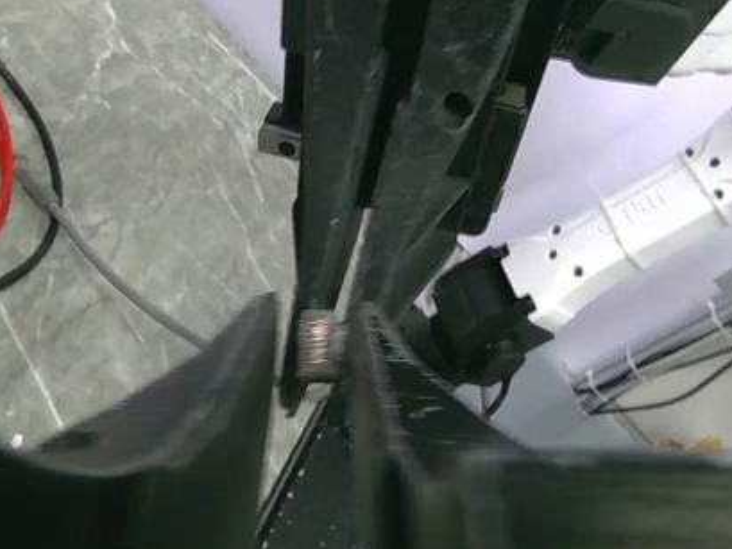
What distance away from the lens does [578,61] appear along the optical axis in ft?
0.869

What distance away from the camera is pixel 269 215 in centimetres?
61.7

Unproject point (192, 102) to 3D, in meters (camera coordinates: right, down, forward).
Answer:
(-0.159, -0.158, 0.628)

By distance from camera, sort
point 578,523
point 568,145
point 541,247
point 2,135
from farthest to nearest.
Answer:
1. point 568,145
2. point 541,247
3. point 2,135
4. point 578,523

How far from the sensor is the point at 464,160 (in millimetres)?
190

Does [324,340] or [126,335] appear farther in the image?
[126,335]

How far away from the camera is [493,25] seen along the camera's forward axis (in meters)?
0.153

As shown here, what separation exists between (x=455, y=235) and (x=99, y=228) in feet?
1.076

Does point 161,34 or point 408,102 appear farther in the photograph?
point 161,34

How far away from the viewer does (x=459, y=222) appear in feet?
0.688

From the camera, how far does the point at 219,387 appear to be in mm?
95

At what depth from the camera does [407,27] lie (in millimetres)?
160

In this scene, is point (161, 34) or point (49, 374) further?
point (161, 34)

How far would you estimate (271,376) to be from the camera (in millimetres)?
122

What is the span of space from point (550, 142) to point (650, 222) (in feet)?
1.040

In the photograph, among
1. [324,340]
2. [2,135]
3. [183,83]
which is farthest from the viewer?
[183,83]

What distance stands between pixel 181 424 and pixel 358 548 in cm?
3.5

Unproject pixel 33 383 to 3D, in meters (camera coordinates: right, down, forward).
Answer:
(-0.180, 0.059, 0.374)

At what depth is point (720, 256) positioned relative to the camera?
79.9 centimetres

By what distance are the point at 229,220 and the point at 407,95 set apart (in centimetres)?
42.9

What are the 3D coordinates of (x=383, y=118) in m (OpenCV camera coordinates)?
(0.004, -0.037, 0.167)

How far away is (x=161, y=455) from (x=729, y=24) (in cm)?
31.2

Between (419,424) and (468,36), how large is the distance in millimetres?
102
